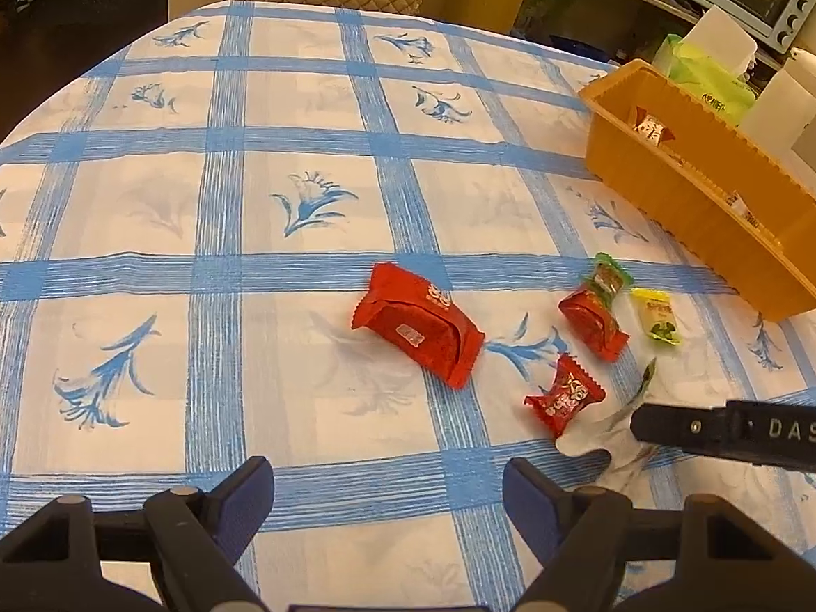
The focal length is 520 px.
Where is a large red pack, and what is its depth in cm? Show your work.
Position in the image: (418, 324)
Edges: (367, 290), (477, 358)
Size in the image = sqrt((477 - 367)**2 + (358 - 290)**2) = 129 px
Physical size ~ 6.5 cm
Distance = focal length * physical size / size in the image = 520 * 6.5 / 129 = 26.2 cm
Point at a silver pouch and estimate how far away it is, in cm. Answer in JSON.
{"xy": [601, 435], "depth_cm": 24.1}
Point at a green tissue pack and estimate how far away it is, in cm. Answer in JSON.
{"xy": [706, 73], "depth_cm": 49.6}
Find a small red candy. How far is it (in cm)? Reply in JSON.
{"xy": [565, 395], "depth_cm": 24.5}
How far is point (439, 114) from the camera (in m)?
0.389
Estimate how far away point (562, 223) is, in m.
0.346
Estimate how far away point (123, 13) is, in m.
1.842
